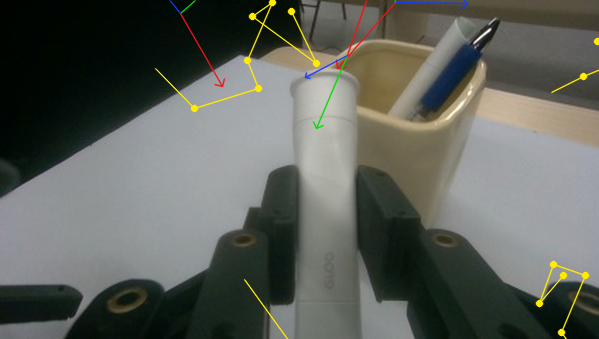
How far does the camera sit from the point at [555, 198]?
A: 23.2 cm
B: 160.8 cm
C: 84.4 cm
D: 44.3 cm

A

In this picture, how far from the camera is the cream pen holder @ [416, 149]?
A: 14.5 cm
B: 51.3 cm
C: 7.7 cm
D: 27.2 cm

A

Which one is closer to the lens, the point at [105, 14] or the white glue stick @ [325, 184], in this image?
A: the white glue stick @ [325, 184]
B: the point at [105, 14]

A

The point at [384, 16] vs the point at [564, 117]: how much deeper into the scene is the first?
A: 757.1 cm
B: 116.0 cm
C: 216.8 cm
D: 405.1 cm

B

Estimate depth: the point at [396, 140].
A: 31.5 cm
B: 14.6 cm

B

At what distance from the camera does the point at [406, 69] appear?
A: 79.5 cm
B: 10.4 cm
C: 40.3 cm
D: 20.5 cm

D

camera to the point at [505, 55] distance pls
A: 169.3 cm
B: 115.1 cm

A

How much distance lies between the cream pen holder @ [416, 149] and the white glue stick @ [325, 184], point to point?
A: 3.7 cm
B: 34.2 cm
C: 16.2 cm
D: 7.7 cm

D

